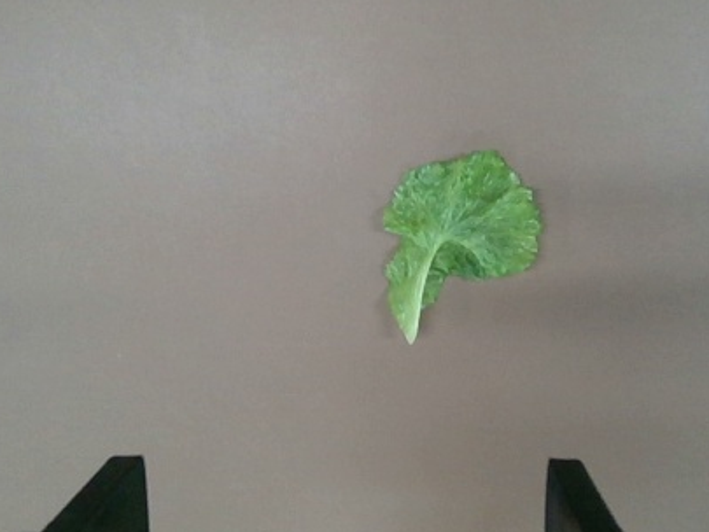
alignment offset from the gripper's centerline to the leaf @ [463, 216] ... Right 7.2 cm, then up 4.8 cm.
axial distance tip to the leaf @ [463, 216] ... 41.9 cm.
